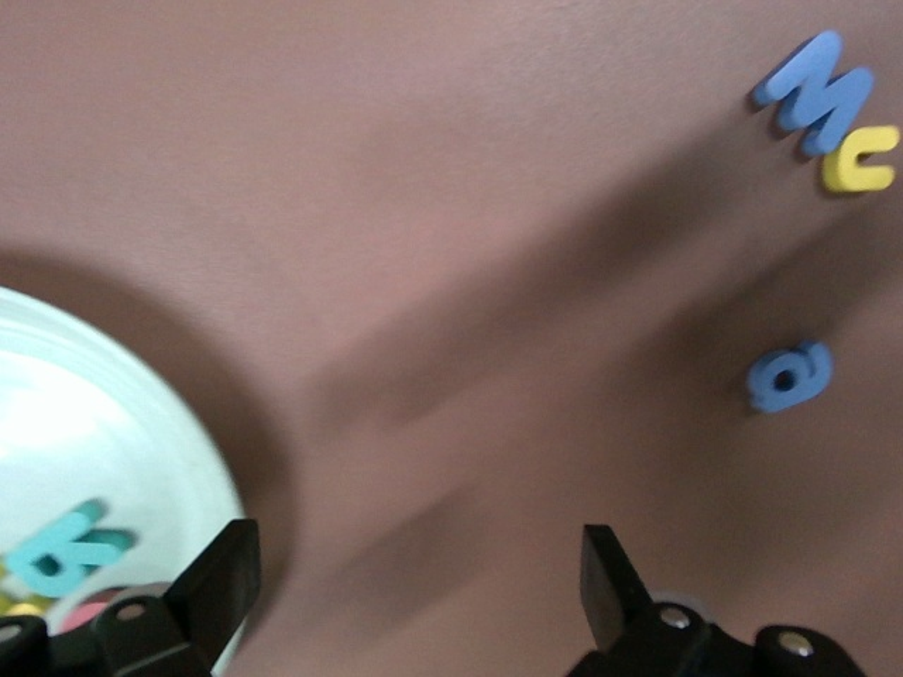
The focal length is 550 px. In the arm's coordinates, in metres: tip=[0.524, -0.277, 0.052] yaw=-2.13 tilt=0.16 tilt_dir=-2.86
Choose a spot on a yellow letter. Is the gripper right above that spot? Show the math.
Yellow letter: at (844, 175)
Going straight down, the gripper lands at: (412, 470)
Error right in the image ≈ 0.172 m
Error up in the image ≈ 0.113 m
Image right, in the arm's axes = (cos(yaw), sin(yaw)) = (cos(-2.13), sin(-2.13)) = (-0.531, -0.848)
Image up, in the arm's axes = (-sin(yaw), cos(yaw)) = (0.848, -0.531)
Move = error right * image right + error up * image up = 0.172 * (-0.531, -0.848) + 0.113 * (0.848, -0.531) = (0.004, -0.206) m
Target = tip + move = (0.524, -0.277) + (0.004, -0.206) = (0.528, -0.483) m
Length of the move = sqrt(0.004^2 + (-0.206)^2) = 0.206 m
Lined up (within 0.02 m)? 0.206 >= 0.02, so no
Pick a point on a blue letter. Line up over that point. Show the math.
Blue letter: at (823, 105)
Going straight down, the gripper lands at: (412, 470)
Error right in the image ≈ 0.160 m
Error up in the image ≈ 0.139 m
Image right, in the arm's axes = (cos(yaw), sin(yaw)) = (cos(-2.13), sin(-2.13)) = (-0.531, -0.848)
Image up, in the arm's axes = (-sin(yaw), cos(yaw)) = (0.848, -0.531)
Move = error right * image right + error up * image up = 0.160 * (-0.531, -0.848) + 0.139 * (0.848, -0.531) = (0.033, -0.209) m
Target = tip + move = (0.524, -0.277) + (0.033, -0.209) = (0.557, -0.486) m
Length of the move = sqrt(0.033^2 + (-0.209)^2) = 0.212 m
Already lined up (within 0.02 m)? 0.212 >= 0.02, so no
